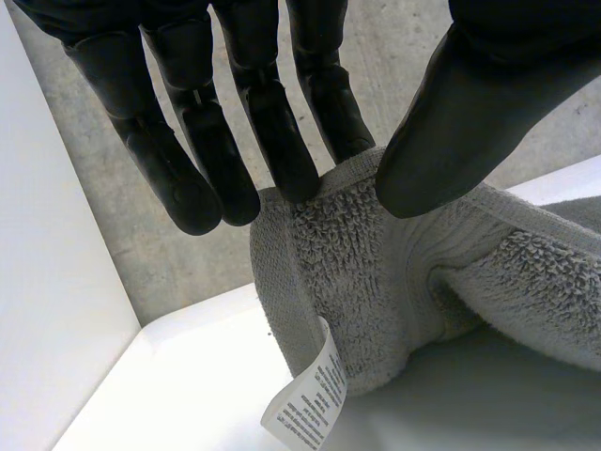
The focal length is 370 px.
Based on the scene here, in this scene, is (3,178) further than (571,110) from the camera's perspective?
No

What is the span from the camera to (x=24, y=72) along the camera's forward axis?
587 millimetres

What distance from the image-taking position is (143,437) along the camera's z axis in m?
0.33

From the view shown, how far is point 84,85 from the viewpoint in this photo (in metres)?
0.63

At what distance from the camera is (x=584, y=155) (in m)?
0.78

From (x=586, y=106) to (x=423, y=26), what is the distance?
39.1 cm

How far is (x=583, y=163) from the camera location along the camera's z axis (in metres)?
0.76

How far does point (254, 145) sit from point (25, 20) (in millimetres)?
427

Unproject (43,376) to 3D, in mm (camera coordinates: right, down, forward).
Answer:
(-272, 156, 386)

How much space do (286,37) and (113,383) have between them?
0.61m

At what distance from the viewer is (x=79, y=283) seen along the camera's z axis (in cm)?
51.8

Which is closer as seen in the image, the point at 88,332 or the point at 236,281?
the point at 88,332

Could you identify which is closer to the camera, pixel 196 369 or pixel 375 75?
pixel 196 369

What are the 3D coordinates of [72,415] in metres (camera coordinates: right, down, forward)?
(-0.249, 0.204, 0.397)

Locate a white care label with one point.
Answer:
(306, 405)

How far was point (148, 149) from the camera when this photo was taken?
11.6 centimetres

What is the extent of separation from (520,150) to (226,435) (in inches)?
29.93

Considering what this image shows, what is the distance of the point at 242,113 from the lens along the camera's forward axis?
2.181ft
